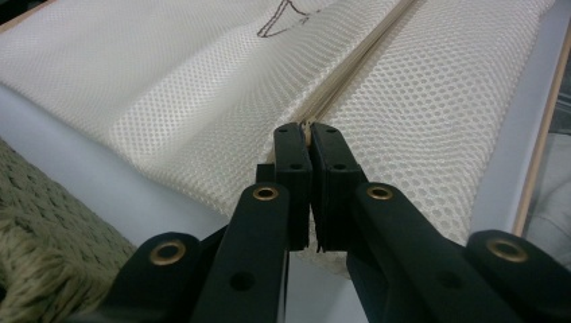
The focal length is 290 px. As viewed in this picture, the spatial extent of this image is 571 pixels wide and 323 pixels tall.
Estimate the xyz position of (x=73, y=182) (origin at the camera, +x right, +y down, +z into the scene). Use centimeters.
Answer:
(-15.4, 1.6, 21.2)

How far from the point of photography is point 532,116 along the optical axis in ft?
0.723

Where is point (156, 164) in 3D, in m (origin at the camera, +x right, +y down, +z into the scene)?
(-0.086, 0.003, 0.197)

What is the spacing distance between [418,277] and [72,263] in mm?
71

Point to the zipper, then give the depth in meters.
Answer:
[350, 69], 0.165 meters

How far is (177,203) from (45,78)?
18.7 centimetres

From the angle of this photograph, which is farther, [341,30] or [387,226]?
[341,30]

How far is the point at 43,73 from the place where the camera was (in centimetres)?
26.3

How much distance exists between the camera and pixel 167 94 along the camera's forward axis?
8.99 inches

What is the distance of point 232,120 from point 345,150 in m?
0.113

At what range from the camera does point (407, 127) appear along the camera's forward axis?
139 mm

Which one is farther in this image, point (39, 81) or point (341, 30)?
point (39, 81)

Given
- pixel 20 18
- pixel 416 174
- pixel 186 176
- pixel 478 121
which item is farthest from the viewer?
pixel 20 18

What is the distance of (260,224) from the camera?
6.7cm

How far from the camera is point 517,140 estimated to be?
0.684 ft

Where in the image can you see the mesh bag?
[204,101]

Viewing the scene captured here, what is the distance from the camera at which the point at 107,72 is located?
262 millimetres

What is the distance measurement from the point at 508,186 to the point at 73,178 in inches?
11.95

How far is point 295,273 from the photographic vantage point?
0.165 meters
